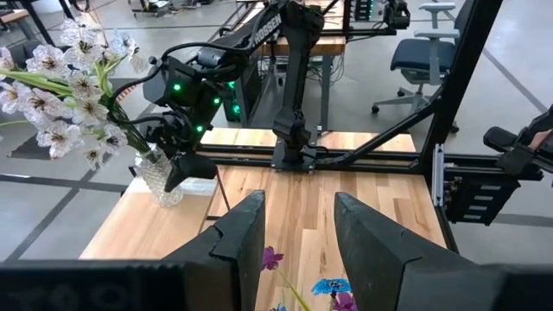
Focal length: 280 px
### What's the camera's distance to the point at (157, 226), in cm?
52.1

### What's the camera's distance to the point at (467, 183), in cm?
77.0

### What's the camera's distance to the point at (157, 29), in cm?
433.3

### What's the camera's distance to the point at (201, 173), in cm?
48.1

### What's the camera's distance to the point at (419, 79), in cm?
209.0

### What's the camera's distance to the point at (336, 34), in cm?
167.7

